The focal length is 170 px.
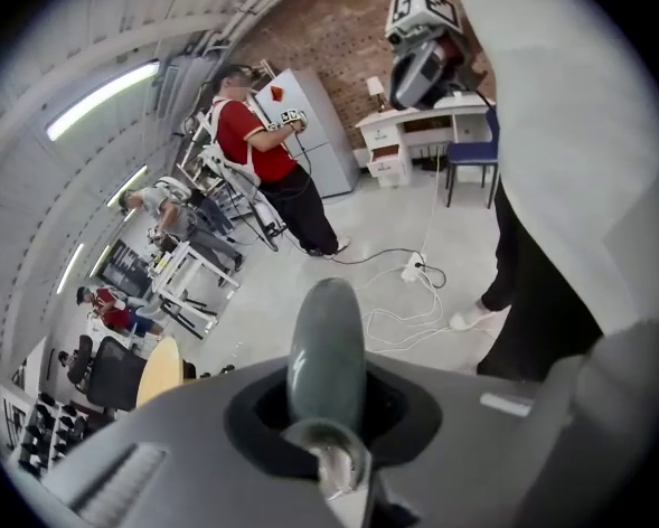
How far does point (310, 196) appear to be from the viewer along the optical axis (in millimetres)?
1032

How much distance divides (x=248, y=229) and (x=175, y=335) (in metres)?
2.228

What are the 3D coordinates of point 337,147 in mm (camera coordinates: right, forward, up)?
(94, 1640, 1284)

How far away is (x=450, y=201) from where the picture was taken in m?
1.162

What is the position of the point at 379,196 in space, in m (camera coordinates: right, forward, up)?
(0.539, 1.702, 0.724)

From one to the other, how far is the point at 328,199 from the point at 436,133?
1.500m

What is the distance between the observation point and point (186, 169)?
9.034 ft

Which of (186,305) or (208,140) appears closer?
(186,305)

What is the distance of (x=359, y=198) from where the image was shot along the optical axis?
1.835 metres

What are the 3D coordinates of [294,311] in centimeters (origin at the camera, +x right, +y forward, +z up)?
(-26.8, 125.8, -37.0)

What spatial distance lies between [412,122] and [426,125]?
15.8 centimetres

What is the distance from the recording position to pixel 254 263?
201.0 centimetres

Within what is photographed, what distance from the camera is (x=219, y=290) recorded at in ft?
6.663

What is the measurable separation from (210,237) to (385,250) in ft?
6.330

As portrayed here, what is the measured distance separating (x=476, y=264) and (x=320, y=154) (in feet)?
5.755

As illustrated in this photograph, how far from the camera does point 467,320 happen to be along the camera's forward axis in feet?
2.241

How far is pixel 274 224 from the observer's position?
1030mm

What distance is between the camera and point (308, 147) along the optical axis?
1620 millimetres

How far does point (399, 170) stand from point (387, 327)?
4.372 feet

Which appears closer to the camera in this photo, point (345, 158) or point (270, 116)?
point (270, 116)

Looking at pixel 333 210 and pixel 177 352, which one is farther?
pixel 333 210

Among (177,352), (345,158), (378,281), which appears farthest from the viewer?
(345,158)

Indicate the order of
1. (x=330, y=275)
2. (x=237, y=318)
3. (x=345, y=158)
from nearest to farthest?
(x=330, y=275)
(x=237, y=318)
(x=345, y=158)
